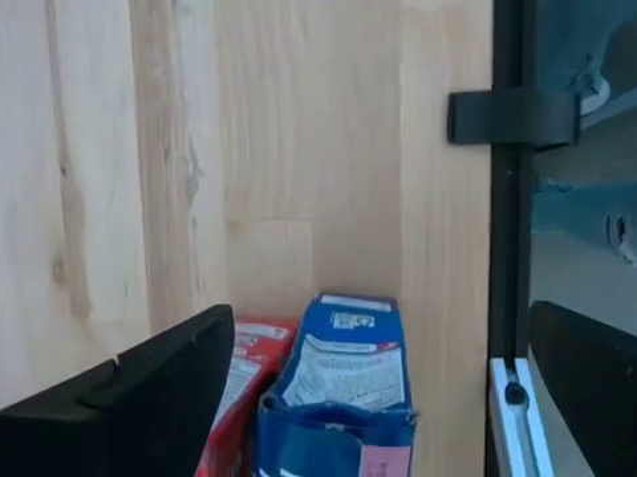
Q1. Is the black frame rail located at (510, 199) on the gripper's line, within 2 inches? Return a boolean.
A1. false

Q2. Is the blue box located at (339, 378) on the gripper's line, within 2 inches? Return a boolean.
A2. true

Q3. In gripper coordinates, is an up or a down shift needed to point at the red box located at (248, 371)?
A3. In the gripper's frame, the vertical direction toward the red box located at (248, 371) is down.

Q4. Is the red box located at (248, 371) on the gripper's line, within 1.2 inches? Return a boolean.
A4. false

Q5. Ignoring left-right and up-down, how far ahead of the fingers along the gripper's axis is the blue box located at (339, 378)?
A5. The fingertips would come level with the blue box located at (339, 378) after a forward move of 0.6 inches.

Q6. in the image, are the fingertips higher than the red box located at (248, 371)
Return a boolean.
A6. True.

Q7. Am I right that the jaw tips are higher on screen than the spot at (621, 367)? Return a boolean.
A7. True.

